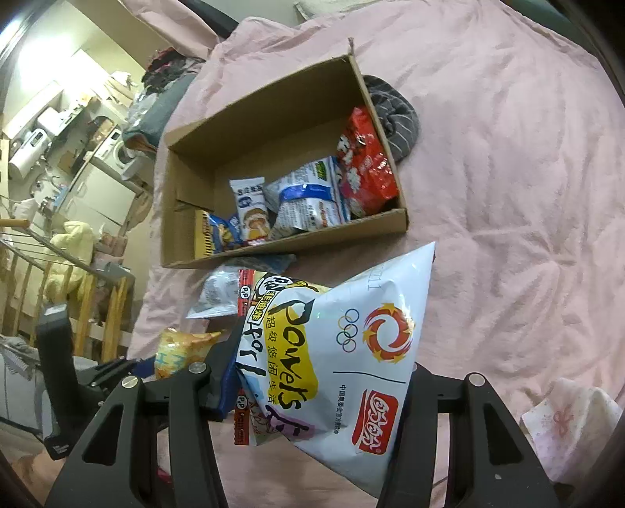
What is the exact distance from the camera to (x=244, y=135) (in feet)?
0.990

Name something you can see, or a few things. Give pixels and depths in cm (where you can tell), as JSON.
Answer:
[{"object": "pink bedspread", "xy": [508, 164]}, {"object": "cardboard box", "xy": [273, 250]}, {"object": "big white chip bag", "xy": [351, 352], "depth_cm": 7.0}]

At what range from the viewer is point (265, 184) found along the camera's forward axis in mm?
327

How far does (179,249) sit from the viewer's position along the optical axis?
0.296 metres

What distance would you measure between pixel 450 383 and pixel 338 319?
5.1cm

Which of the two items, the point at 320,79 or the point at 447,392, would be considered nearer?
the point at 447,392

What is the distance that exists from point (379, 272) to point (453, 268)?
0.169 meters

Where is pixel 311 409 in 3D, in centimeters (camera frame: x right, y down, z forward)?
(0.3, 5.2, 7.2)

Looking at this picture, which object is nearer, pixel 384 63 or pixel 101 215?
pixel 384 63

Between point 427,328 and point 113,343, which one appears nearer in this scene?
point 427,328

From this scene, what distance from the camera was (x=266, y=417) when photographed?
7.8 centimetres

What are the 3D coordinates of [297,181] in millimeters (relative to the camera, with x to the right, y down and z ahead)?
(-6, -85, 251)

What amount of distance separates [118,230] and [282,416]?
2762 millimetres

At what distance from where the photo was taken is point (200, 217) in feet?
0.980

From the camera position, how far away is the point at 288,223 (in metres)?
0.245

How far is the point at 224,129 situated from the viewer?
280 millimetres

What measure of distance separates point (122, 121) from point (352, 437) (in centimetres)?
336.0

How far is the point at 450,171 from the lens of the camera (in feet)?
0.755
